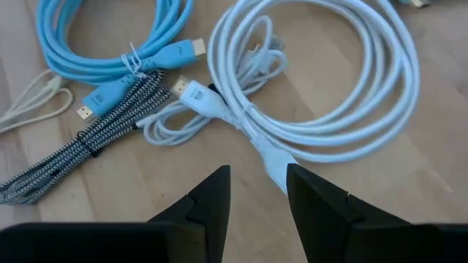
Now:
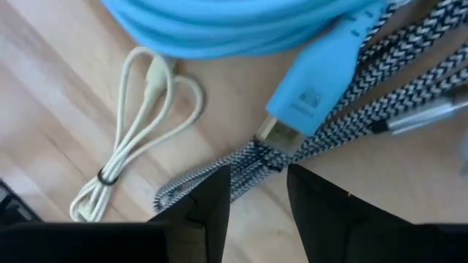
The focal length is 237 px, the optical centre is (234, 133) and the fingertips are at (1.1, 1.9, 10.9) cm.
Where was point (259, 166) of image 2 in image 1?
[81, 150]
